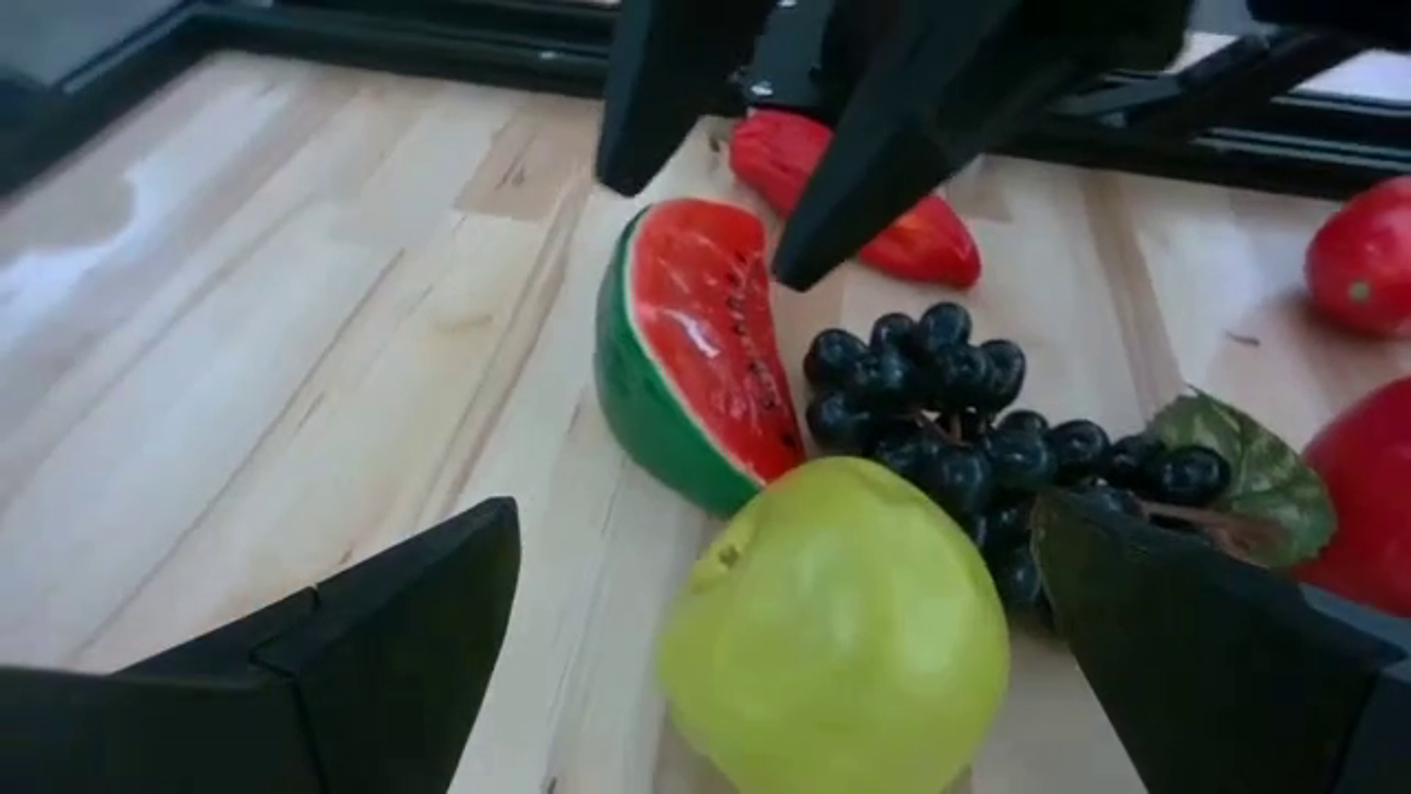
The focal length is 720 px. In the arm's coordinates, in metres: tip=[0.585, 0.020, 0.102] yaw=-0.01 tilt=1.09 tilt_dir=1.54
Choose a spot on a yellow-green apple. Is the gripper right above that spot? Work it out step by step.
Yellow-green apple: pixel (838, 629)
Going straight down, the gripper lands at: (755, 634)
Gap right in the image ≈ 0.015 m
Gap up in the image ≈ -0.002 m
Image right, in the arm's axes = (cos(yaw), sin(yaw)) = (cos(-0.01), sin(-0.01)) = (1.000, -0.010)
Image up, in the arm's axes = (-sin(yaw), cos(yaw)) = (0.010, 1.000)
Move = gap right × image right + gap up × image up = 0.015 × (1.000, -0.010) + (-0.002) × (0.010, 1.000) = (0.015, -0.002) m
New position = tip + move = (0.585, 0.020) + (0.015, -0.002) = (0.600, 0.018) m
Distance to move = √(0.015² + (-0.002)²) = 0.015 m
Lined up (within 0.02 m)? 0.015 < 0.02, so yes
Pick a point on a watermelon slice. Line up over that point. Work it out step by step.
Watermelon slice: pixel (688, 349)
Going straight down, the gripper lands at: (755, 634)
Gap right in the image ≈ -0.015 m
Gap up in the image ≈ 0.103 m
Image right, in the arm's axes = (cos(yaw), sin(yaw)) = (cos(-0.01), sin(-0.01)) = (1.000, -0.010)
Image up, in the arm's axes = (-sin(yaw), cos(yaw)) = (0.010, 1.000)
Move = gap right × image right + gap up × image up = -0.015 × (1.000, -0.010) + 0.103 × (0.010, 1.000) = (-0.014, 0.103) m
New position = tip + move = (0.585, 0.020) + (-0.014, 0.103) = (0.571, 0.123) m
Distance to move = √((-0.014)² + 0.103²) = 0.104 m
Lined up before moving (within 0.02 m)? 0.104 ≥ 0.02, so no
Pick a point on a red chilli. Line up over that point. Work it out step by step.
Red chilli: pixel (920, 241)
Going straight down, the gripper lands at: (755, 634)
Gap right in the image ≈ 0.075 m
Gap up in the image ≈ 0.180 m
Image right, in the arm's axes = (cos(yaw), sin(yaw)) = (cos(-0.01), sin(-0.01)) = (1.000, -0.010)
Image up, in the arm's axes = (-sin(yaw), cos(yaw)) = (0.010, 1.000)
Move = gap right × image right + gap up × image up = 0.075 × (1.000, -0.010) + 0.180 × (0.010, 1.000) = (0.077, 0.179) m
New position = tip + move = (0.585, 0.020) + (0.077, 0.179) = (0.662, 0.199) m
Distance to move = √(0.077² + 0.179²) = 0.195 m
Lined up before moving (within 0.02 m)? 0.195 ≥ 0.02, so no
